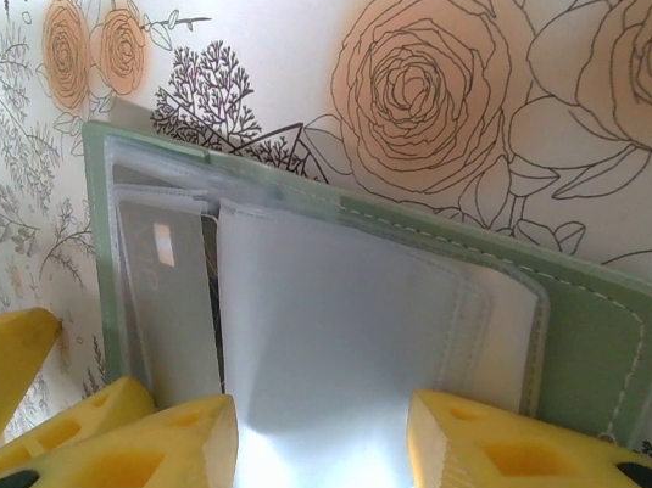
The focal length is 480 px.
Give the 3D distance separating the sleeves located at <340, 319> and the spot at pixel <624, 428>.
5.2 centimeters.
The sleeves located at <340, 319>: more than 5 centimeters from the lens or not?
Yes.
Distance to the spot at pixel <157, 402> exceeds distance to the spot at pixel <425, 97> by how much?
7.7 centimeters.
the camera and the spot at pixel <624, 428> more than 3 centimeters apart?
Yes.
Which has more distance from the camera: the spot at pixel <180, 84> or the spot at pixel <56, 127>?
The spot at pixel <56, 127>.
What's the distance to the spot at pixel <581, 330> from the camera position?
7.5 centimeters.
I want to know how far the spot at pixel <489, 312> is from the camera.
8.2 centimeters.
